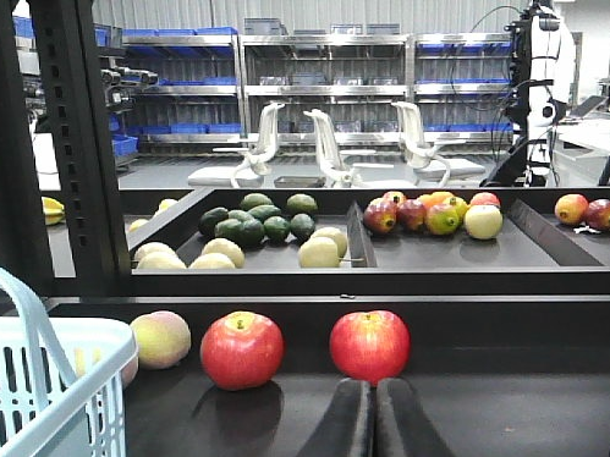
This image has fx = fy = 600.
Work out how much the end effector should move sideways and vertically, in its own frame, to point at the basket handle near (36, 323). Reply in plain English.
Aligning the claw with the basket handle near (36, 323) in the tool frame takes 21.5 cm to the left and 10.0 cm down.
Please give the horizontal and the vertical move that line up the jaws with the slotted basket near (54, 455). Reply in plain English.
It needs 22.2 cm to the left and 20.3 cm down.
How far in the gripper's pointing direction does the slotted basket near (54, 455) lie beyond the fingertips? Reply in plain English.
25.8 cm forward.
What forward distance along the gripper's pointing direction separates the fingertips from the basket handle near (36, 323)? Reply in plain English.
25.8 cm along the approach axis.
